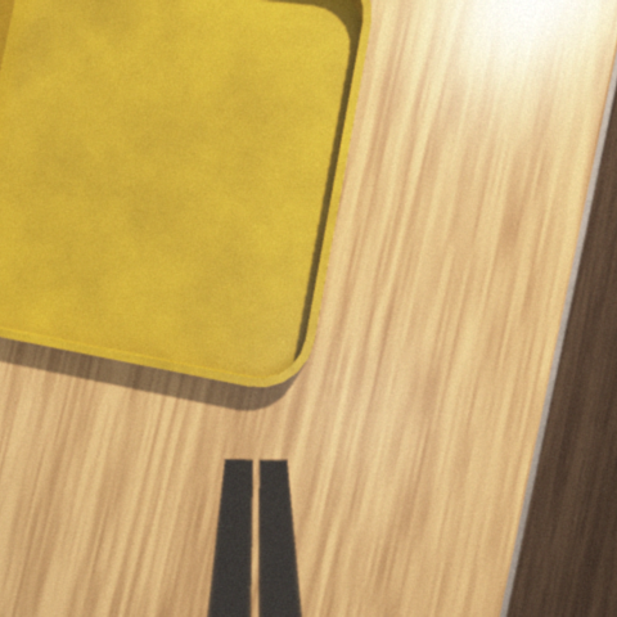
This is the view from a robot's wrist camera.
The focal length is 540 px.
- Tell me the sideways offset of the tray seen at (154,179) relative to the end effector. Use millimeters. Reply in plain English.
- The arm's lateral step to align the jaws with the tray seen at (154,179) is 62mm left.
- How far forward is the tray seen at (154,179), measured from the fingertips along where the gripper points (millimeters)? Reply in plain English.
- Counting only the direction the gripper points, the tray seen at (154,179) is ahead of the jaw tips by 258mm.
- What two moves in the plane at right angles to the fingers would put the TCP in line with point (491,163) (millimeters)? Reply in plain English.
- Lining the jaws up with point (491,163) requires a translation of 130mm right and 42mm up.
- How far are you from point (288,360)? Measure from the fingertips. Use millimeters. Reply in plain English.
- From the end effector fingertips to point (288,360) it is 222mm.
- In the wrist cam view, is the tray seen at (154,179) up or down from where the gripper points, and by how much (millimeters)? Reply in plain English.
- Measured in the wrist cam image, the tray seen at (154,179)'s vertical distance from the end effector's aim line is 32mm up.
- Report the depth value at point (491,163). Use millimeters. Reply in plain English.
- In camera coordinates, point (491,163) has a depth of 301mm.
